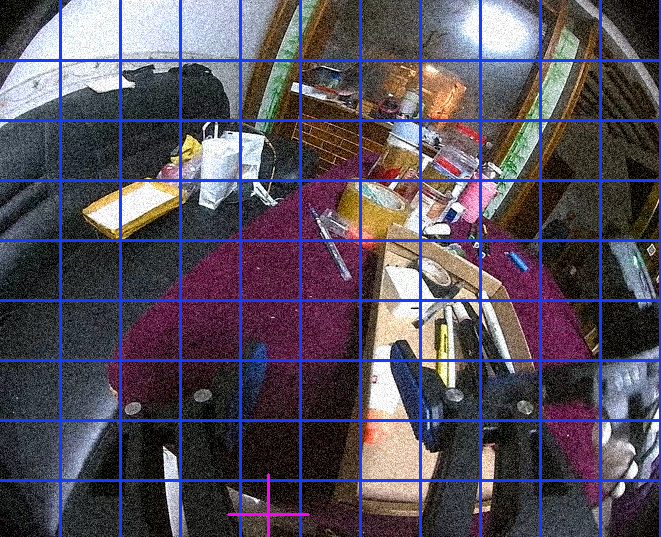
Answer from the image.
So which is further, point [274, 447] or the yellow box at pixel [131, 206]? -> yellow box at pixel [131, 206]
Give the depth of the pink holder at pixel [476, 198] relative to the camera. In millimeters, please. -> 578
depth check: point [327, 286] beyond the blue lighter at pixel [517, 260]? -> Nope.
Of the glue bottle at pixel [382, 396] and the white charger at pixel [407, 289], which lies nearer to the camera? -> glue bottle
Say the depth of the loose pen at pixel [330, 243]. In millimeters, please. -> 301
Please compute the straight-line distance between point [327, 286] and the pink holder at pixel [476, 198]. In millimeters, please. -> 560
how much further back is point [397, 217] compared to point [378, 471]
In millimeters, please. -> 206
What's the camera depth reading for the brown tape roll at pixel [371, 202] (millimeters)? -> 331
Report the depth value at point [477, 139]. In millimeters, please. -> 476
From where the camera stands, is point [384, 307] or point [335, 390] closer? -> point [335, 390]
